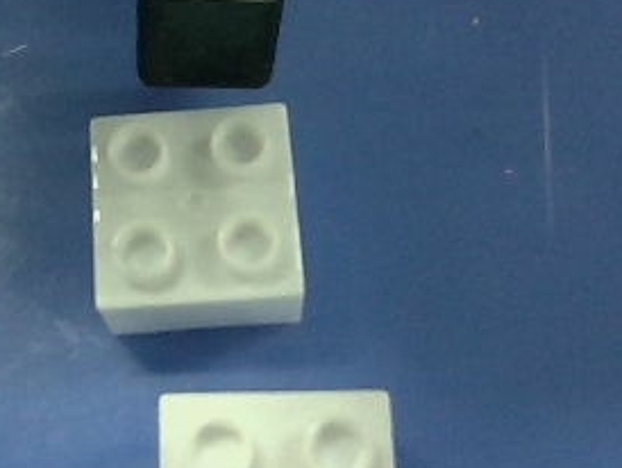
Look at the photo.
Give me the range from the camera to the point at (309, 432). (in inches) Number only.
5.6
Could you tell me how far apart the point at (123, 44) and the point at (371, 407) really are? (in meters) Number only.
0.087
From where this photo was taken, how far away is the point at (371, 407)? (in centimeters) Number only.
14.5
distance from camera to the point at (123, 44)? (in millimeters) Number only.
193
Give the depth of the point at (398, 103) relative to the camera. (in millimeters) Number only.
191
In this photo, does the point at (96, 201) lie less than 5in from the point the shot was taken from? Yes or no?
No.
